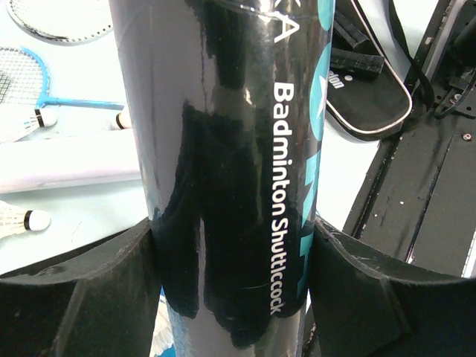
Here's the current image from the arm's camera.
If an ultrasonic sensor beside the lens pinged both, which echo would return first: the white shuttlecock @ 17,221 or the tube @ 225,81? the tube
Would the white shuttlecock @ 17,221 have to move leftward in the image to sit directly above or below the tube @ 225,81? no
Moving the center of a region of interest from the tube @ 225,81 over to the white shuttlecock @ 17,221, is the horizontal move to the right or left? left
